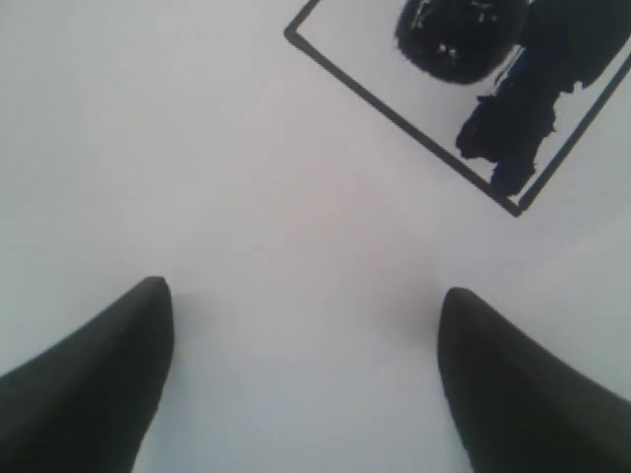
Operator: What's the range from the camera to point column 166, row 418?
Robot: 12.5 centimetres
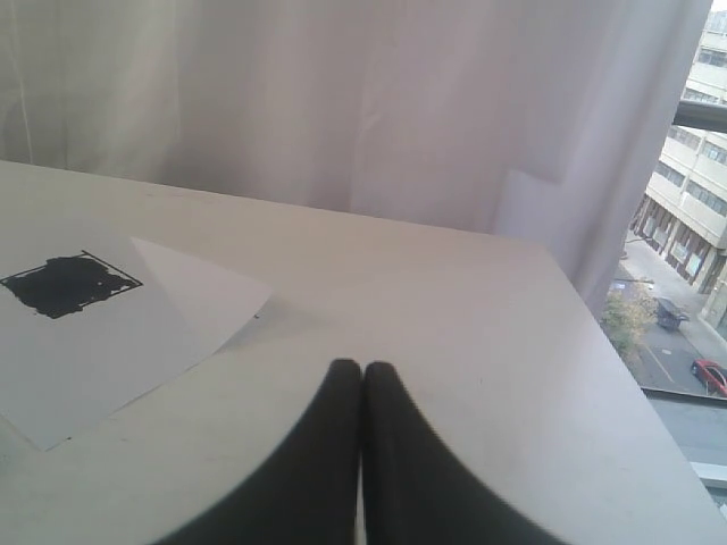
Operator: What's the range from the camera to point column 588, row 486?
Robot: 36.2 centimetres
